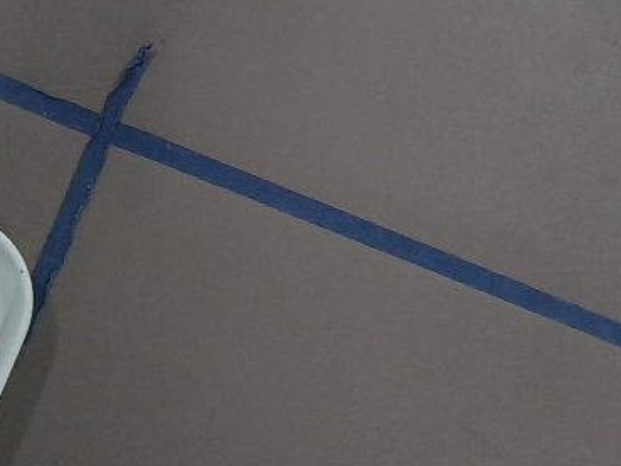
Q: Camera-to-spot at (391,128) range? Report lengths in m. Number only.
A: 0.340
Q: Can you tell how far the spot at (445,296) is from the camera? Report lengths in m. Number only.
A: 0.340
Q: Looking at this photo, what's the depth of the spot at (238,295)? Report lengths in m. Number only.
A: 0.318
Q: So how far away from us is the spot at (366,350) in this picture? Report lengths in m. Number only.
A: 0.329
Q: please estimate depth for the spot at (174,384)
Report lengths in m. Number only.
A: 0.309
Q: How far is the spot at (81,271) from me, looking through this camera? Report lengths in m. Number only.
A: 0.304
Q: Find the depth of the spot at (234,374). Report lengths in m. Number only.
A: 0.315
